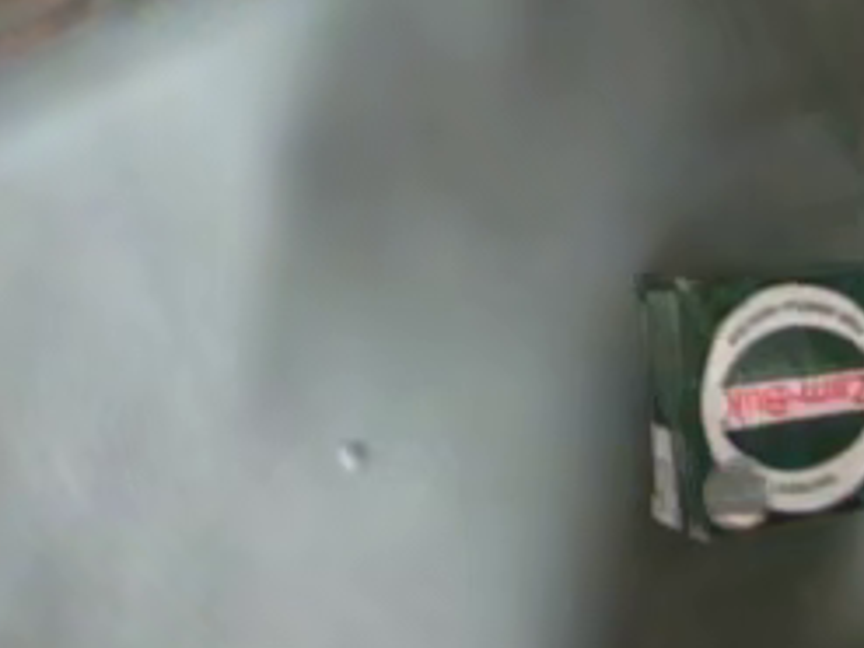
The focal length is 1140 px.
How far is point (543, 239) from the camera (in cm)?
28.6
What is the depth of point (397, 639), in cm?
27.1
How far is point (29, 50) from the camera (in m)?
0.241
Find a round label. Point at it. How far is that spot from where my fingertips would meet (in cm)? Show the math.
Where the fingertips would meet: at (458, 647), depth ≈ 9.5 cm
Round label: at (799, 369), depth ≈ 27.9 cm
Forward = object depth − fingertip depth = 27.9 − 9.5 = 18.4 cm
Right of the fingertips ≈ 8.2 cm
Down from the fingertips ≈ -0.3 cm
Straight-line distance = √(forward² + right² + down²) = √(18.4² + 8.2² + (-0.3)²) = 20.1 cm
